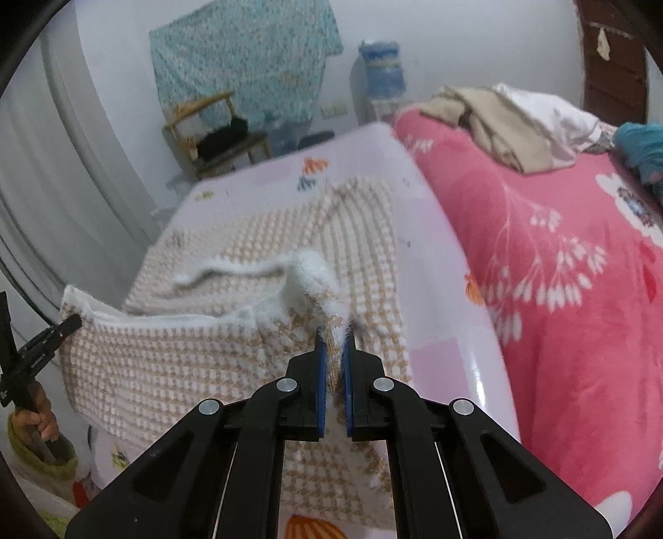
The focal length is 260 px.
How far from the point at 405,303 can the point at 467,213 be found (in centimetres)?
13.9

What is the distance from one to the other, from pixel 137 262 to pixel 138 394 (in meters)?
1.536

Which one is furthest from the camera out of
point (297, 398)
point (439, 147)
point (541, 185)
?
point (439, 147)

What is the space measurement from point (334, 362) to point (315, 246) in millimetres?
173

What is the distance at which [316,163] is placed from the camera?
1.593 feet

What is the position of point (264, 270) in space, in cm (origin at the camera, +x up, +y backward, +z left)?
(0.4, -25.8, 7.6)

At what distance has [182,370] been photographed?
0.480ft

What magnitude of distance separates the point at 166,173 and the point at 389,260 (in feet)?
6.122

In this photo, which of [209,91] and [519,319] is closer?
[519,319]

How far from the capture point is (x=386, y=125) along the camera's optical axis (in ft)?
1.672

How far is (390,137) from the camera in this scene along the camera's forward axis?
0.460 m

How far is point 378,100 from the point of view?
1241mm

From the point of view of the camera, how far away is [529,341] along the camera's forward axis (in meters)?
0.163

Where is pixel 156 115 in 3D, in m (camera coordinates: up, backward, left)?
(1.117, -1.200, 1.279)

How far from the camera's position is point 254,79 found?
1235 millimetres

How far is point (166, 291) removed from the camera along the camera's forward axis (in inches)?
10.69

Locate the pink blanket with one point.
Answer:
[559,290]

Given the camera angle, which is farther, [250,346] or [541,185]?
[541,185]
